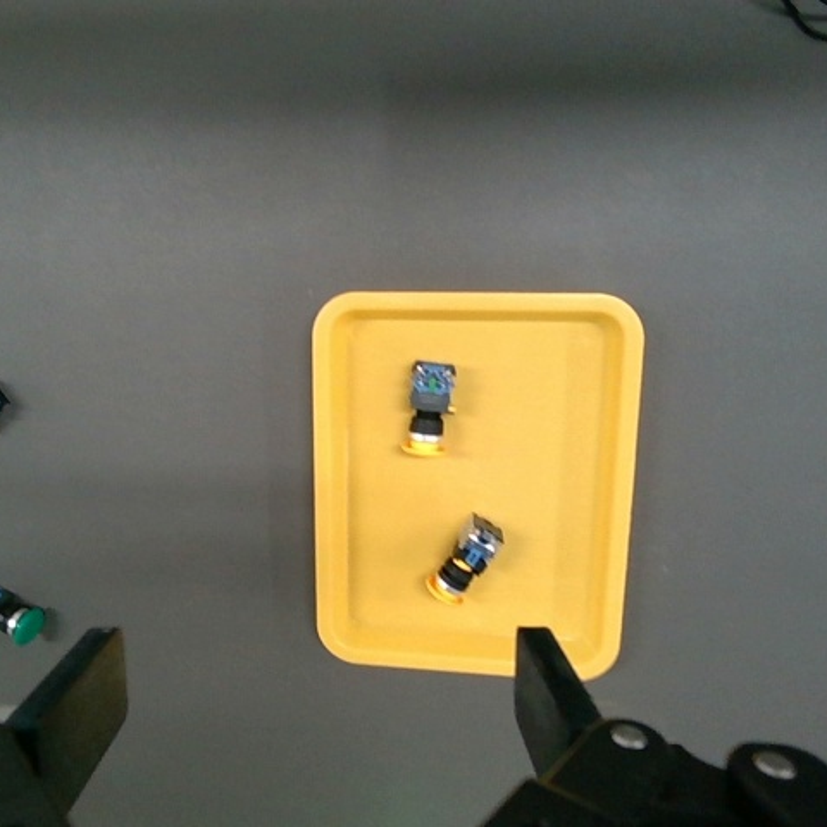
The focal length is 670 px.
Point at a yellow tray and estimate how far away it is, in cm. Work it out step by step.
Location: (547, 395)
Edge pixels: (471, 671), (479, 292)
Size in pixels = sqrt((479 - 471)**2 + (671 - 292)**2) = 379 px
Physical size ~ 33.3 cm
Depth = focal length * physical size / size in pixels = 670 * 33.3 / 379 = 58.9 cm
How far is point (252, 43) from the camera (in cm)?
55.8
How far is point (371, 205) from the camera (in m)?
0.565
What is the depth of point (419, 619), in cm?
62.1
